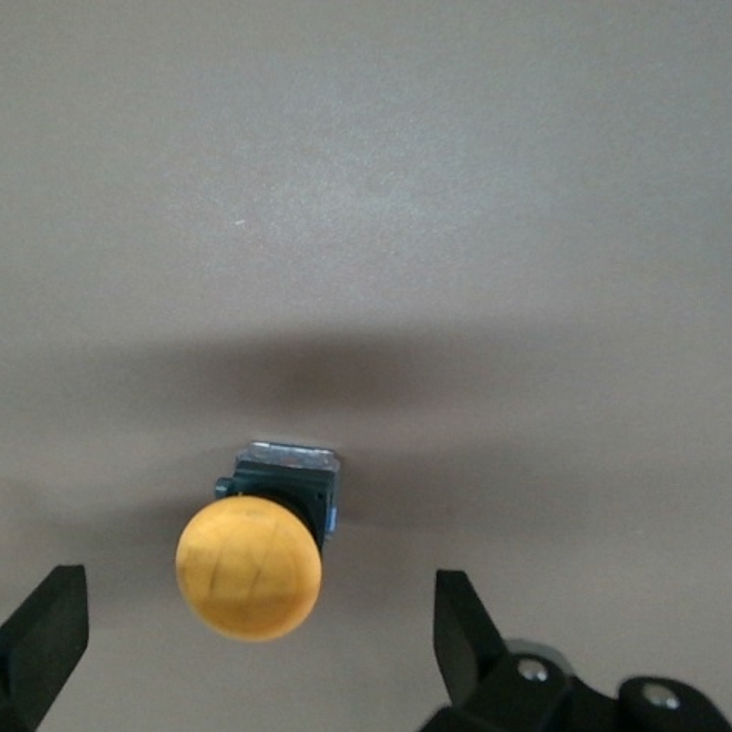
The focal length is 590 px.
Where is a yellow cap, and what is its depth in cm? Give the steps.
Location: (248, 565)
Endpoints: (196, 515), (302, 621)
Size in the image = √((302 - 196)² + (621 - 515)²) = 150 px
Actual size ≈ 3.9 cm
Depth = focal length × actual size / size in the image = 590 × 3.9 / 150 = 15.3 cm
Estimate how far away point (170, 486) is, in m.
0.233
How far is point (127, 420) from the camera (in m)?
0.230
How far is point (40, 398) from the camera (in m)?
0.231
